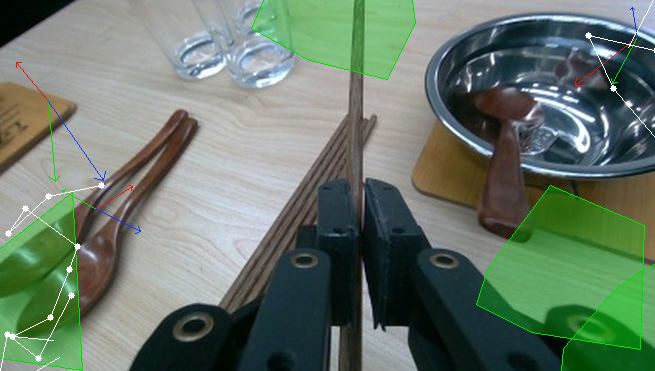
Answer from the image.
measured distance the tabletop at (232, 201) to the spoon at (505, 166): 0.171m
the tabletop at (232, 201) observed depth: 0.235m
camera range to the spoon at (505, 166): 0.137m
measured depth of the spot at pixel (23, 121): 0.329m
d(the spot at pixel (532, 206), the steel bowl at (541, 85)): 0.092m
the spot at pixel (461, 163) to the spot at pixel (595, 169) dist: 0.077m
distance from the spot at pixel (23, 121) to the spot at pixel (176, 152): 0.193m
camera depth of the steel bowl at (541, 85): 0.227m
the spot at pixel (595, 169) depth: 0.146m
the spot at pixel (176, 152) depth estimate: 0.268m
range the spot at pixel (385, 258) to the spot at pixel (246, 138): 0.217m
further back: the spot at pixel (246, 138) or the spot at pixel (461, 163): the spot at pixel (246, 138)
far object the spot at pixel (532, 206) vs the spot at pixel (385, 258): the spot at pixel (532, 206)
